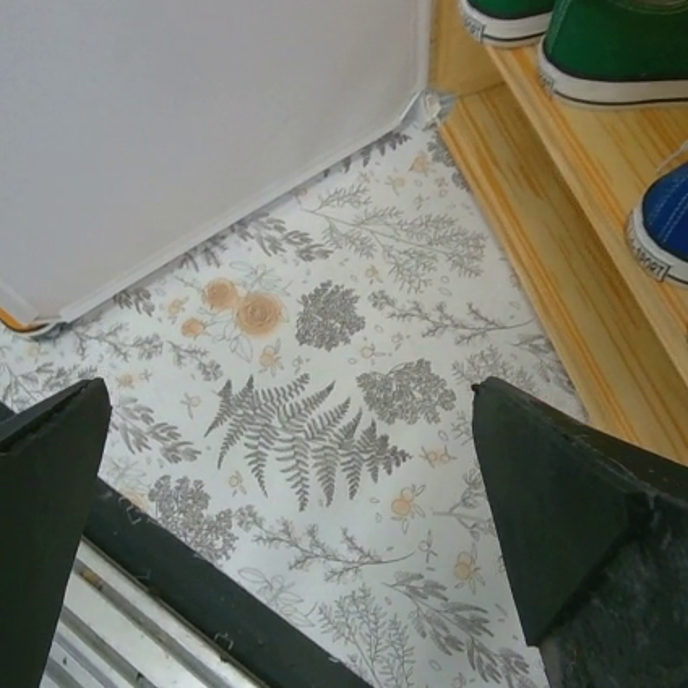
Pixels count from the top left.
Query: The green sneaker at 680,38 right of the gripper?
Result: yes
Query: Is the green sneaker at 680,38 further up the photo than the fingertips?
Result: Yes.
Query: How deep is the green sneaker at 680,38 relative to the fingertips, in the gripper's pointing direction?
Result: I'd say 26.7 cm.
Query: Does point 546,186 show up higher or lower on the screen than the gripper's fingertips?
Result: In the image, point 546,186 appears higher than the gripper's fingertips.
